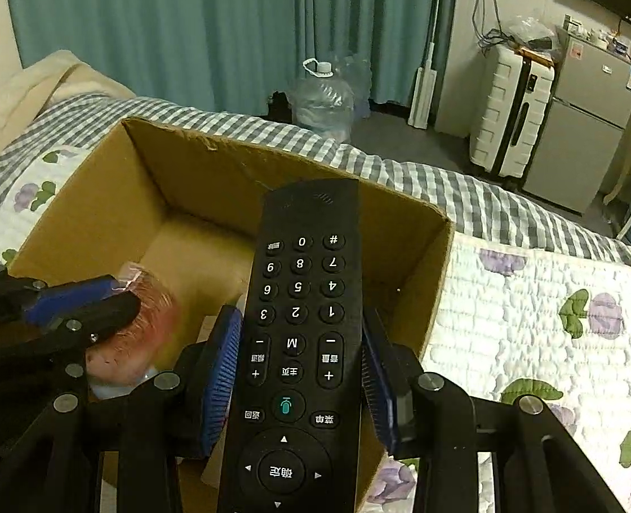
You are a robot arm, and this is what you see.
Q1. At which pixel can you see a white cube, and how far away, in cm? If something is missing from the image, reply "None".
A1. None

